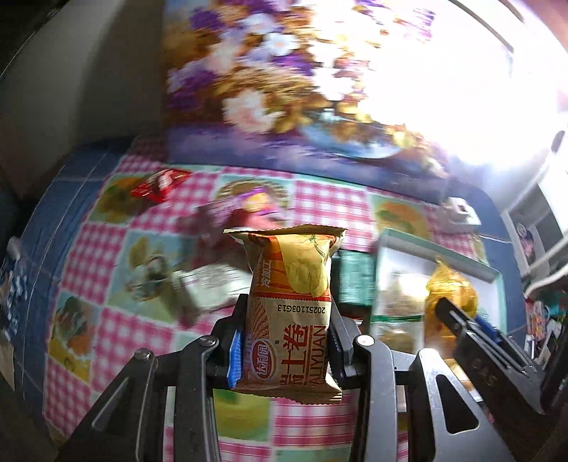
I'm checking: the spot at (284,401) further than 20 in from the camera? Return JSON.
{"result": false}
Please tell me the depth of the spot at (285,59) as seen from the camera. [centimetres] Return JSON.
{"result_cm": 21.9}
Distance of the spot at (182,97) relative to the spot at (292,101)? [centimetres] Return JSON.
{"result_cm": 17.5}
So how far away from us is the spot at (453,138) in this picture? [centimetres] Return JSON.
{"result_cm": 25.6}
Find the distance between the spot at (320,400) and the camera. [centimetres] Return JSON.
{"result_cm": 8.0}
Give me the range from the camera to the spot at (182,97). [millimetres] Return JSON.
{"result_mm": 261}
